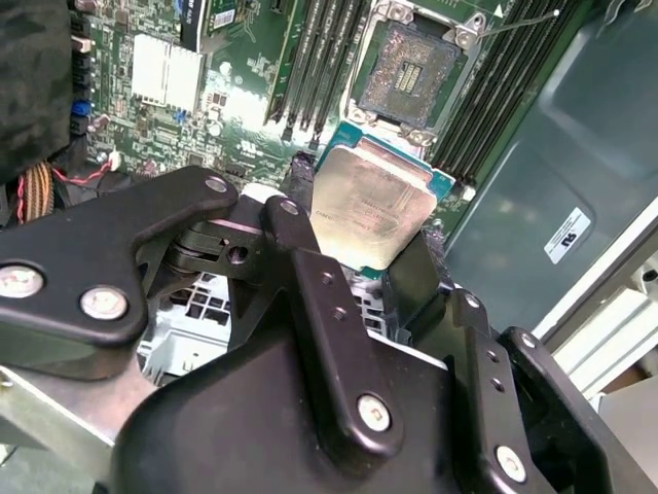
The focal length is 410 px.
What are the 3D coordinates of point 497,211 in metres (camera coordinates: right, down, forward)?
(0.124, -0.024, 0.296)

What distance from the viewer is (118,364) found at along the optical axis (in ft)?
0.208

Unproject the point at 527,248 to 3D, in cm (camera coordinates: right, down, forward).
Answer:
(12.3, 0.2, 24.9)

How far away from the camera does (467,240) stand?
0.326 meters

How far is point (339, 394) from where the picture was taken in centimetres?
6.1

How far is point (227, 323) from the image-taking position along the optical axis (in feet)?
1.070

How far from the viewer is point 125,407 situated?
62mm

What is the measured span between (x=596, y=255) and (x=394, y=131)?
6.23 inches

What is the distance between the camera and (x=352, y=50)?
27.0 centimetres

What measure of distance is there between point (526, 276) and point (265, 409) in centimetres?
22.0

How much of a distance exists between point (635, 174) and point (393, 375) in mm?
180

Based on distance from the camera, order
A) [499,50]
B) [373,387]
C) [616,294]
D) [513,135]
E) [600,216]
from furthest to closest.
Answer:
[616,294] → [513,135] → [499,50] → [600,216] → [373,387]

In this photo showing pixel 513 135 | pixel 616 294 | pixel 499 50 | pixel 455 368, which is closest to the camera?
pixel 455 368

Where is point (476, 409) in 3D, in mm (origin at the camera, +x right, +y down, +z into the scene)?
(27, 30, 75)

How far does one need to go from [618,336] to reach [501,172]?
0.930ft

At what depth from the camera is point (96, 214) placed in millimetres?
77

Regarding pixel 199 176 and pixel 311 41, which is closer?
pixel 199 176

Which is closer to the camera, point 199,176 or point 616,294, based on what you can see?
point 199,176

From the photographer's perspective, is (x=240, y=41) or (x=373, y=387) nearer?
(x=373, y=387)

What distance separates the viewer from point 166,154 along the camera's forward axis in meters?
0.321

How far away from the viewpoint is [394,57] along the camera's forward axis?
27.2 cm

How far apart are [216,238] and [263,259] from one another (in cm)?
1.3

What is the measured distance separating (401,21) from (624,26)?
0.126 m
